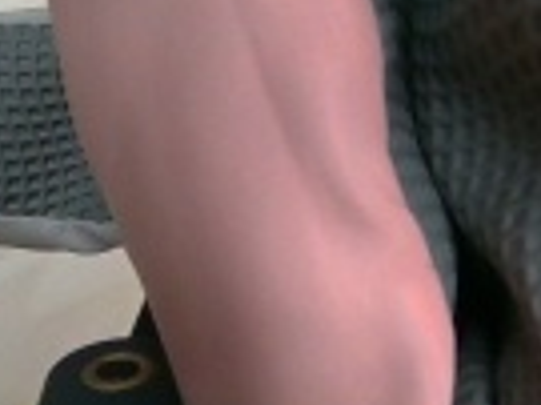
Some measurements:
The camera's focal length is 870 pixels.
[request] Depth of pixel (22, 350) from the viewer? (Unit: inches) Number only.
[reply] 9.0
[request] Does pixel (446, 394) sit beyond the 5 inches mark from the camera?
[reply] nope
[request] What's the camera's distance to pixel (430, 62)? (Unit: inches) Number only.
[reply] 2.5
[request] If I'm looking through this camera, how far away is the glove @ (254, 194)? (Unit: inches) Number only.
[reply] 2.3
